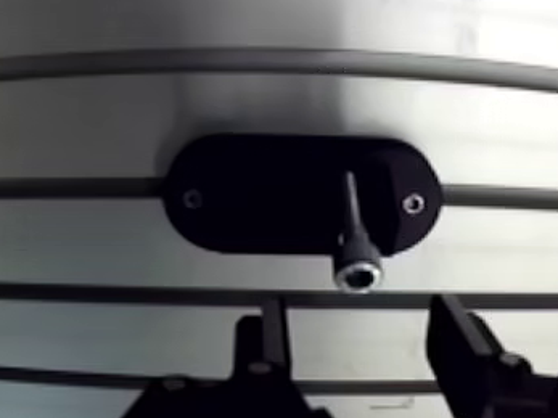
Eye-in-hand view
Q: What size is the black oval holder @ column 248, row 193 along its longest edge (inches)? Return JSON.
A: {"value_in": 4.2}
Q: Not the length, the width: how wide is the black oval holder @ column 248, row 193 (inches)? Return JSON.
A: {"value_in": 1.7}
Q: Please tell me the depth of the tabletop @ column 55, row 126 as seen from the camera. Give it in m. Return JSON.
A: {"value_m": 0.225}
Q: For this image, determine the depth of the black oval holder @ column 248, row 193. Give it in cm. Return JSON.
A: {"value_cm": 22.4}
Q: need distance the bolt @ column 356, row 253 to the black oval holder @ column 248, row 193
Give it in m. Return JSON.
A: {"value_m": 0.052}
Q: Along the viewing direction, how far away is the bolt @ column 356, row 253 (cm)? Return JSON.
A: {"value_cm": 19.2}
